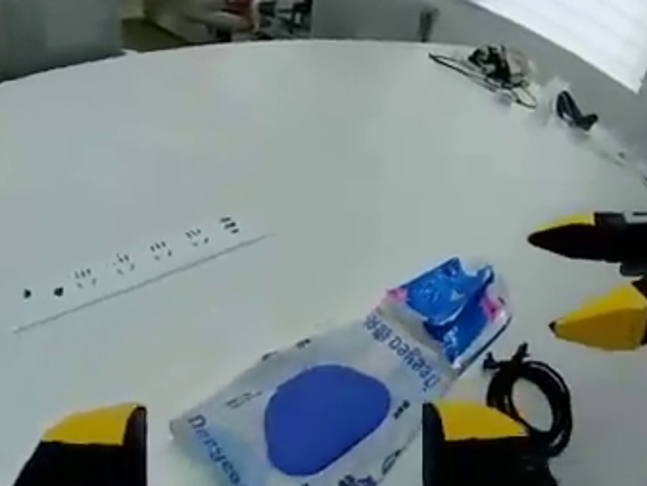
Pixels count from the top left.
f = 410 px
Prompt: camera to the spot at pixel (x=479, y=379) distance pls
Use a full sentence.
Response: The z-distance from the camera to the spot at pixel (x=479, y=379) is 0.365 m.

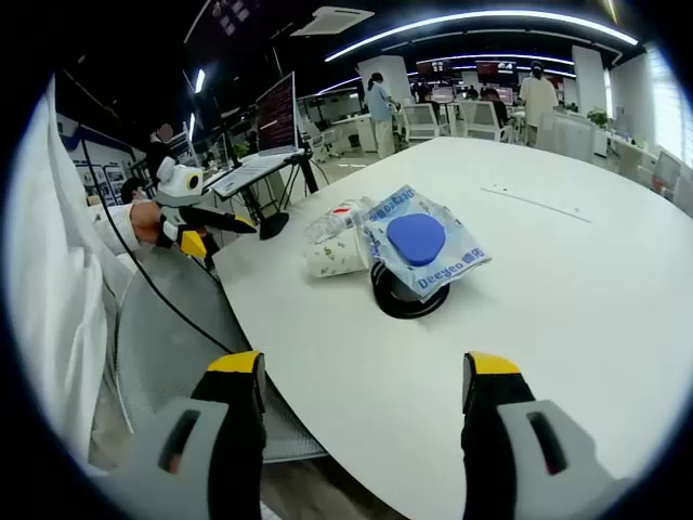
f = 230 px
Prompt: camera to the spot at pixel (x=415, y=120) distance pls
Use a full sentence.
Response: The z-distance from the camera to the spot at pixel (x=415, y=120) is 2.624 m.

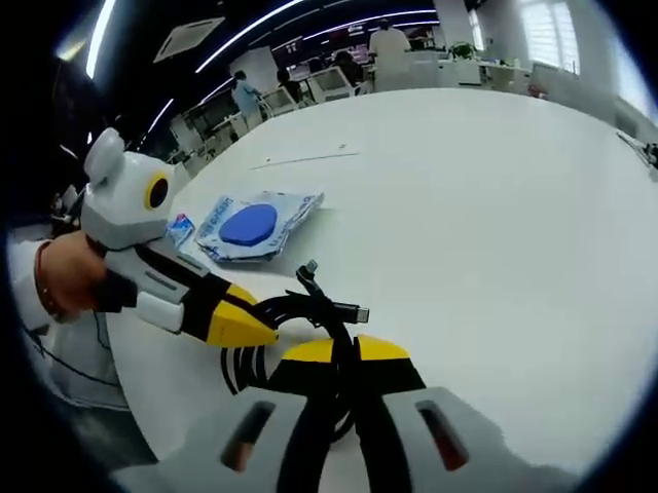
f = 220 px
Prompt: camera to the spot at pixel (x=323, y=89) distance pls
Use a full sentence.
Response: The z-distance from the camera to the spot at pixel (x=323, y=89) is 2.227 m.

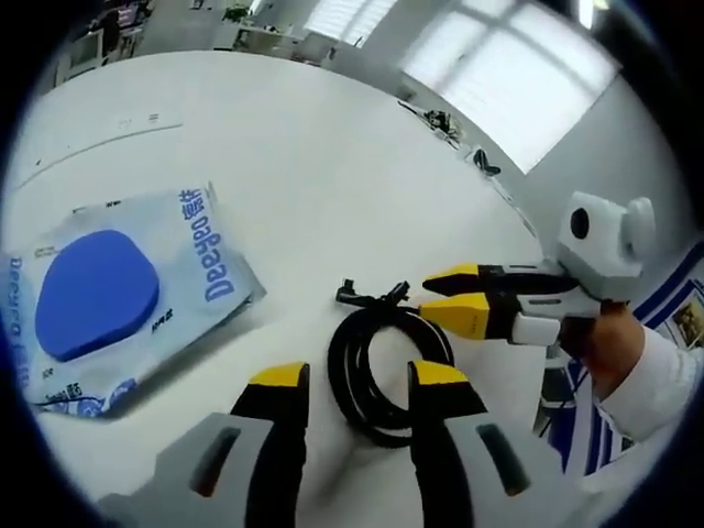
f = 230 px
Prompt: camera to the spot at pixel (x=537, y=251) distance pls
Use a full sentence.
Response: The z-distance from the camera to the spot at pixel (x=537, y=251) is 0.771 m.

